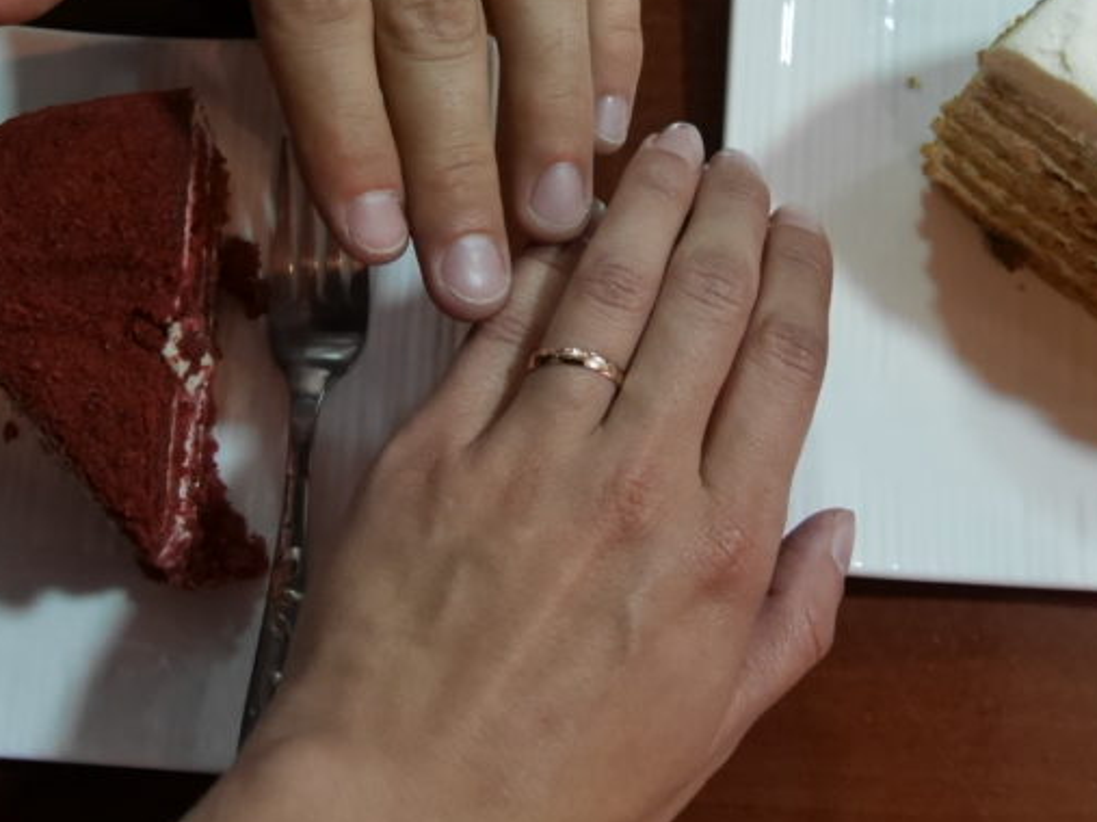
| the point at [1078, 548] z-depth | 39 cm |
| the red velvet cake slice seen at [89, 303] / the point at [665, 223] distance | 14 cm |
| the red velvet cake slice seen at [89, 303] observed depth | 37 cm |
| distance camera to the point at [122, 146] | 37 cm |
